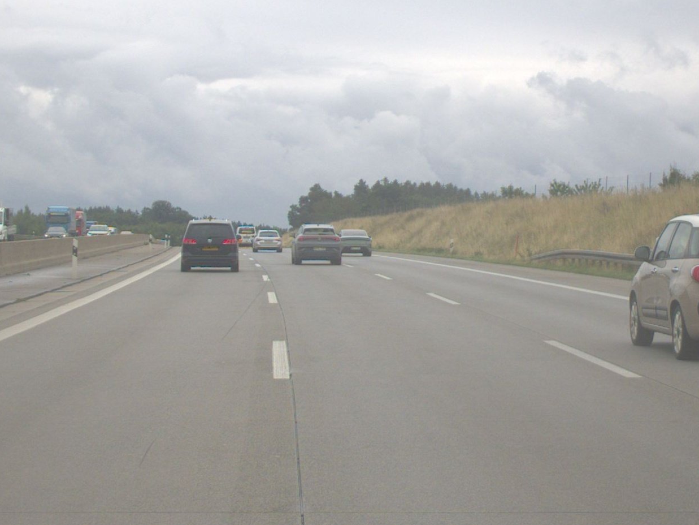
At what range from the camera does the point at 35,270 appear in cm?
5467

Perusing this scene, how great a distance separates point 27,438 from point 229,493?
10.7 ft

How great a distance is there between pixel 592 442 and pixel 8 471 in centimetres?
422

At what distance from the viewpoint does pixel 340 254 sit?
244ft

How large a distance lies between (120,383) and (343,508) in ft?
27.4

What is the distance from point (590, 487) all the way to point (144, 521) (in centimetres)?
283

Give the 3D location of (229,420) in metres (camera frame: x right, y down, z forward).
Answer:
(-0.94, 1.22, 15.09)

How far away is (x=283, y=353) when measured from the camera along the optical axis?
2297 centimetres

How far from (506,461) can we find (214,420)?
123 inches

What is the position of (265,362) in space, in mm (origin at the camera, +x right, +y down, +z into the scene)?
(-927, 1087, 21310)

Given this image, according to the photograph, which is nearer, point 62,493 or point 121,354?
point 62,493

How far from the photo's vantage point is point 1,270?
160ft

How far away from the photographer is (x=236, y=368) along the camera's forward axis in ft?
67.0

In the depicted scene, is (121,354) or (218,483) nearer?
(218,483)

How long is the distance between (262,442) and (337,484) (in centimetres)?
220

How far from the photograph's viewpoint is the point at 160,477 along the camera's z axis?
11.7 meters

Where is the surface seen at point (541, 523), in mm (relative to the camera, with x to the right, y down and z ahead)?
(989, 1335, 10026)

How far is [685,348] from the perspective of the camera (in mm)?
22713

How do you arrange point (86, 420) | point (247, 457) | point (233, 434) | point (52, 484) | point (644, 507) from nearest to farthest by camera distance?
point (644, 507), point (52, 484), point (247, 457), point (233, 434), point (86, 420)

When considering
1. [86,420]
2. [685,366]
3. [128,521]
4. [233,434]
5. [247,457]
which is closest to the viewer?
[128,521]

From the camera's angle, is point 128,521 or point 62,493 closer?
point 128,521

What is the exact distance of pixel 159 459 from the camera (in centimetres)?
1265

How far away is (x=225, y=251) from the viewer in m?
59.6
